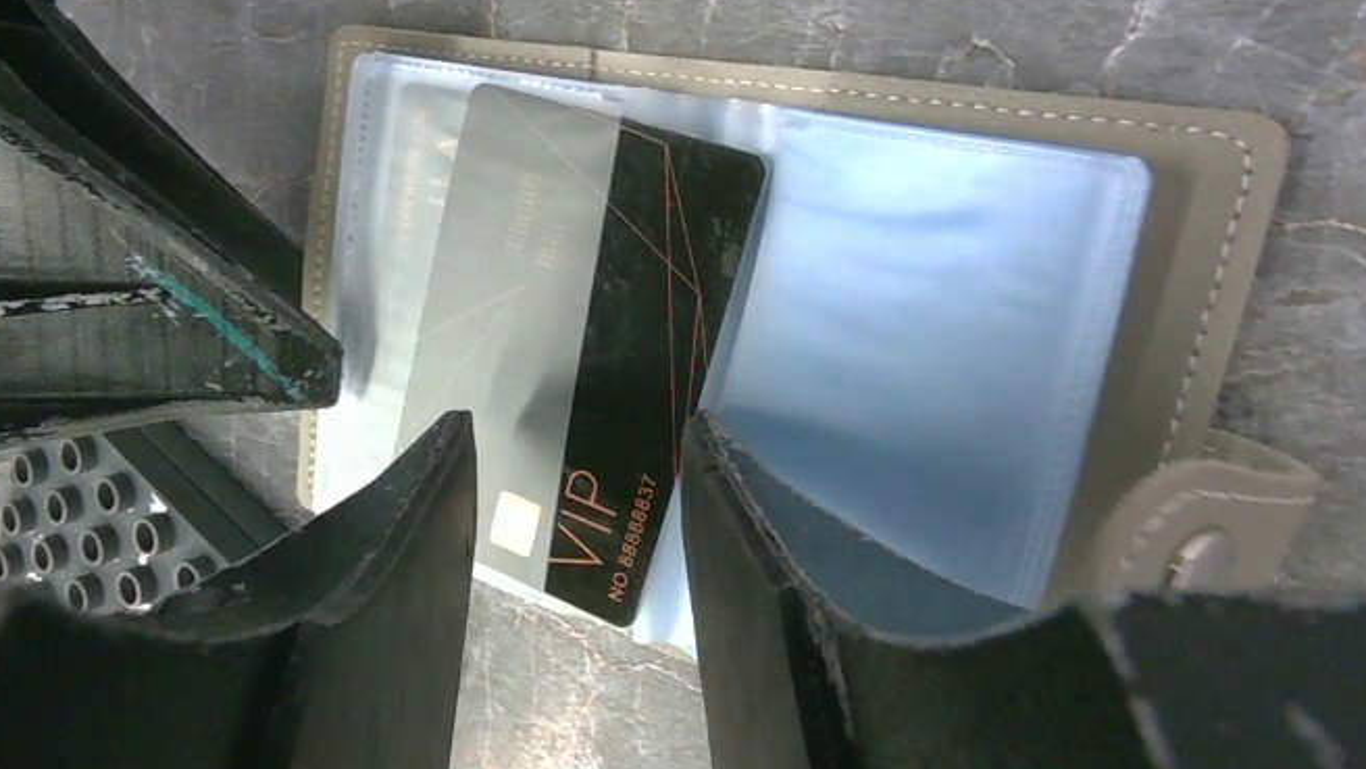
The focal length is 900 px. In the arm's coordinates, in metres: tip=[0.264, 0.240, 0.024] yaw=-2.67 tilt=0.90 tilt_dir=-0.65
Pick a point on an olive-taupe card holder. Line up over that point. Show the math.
Olive-taupe card holder: at (1196, 499)
Going straight down, the gripper lands at: (595, 420)
Offset right in the image ≈ 0.087 m
Offset up in the image ≈ 0.001 m
Image right, in the arm's axes = (cos(yaw), sin(yaw)) = (cos(-2.67), sin(-2.67)) = (-0.891, -0.454)
Image up, in the arm's axes = (-sin(yaw), cos(yaw)) = (0.454, -0.891)
Move = offset right × image right + offset up × image up = 0.087 × (-0.891, -0.454) + 0.001 × (0.454, -0.891) = (-0.077, -0.040) m
New position = tip + move = (0.264, 0.240) + (-0.077, -0.040) = (0.187, 0.200) m
Length of the move = √((-0.077)² + (-0.040)²) = 0.087 m
Lined up before the move (within 0.02 m)? 0.087 ≥ 0.02, so no
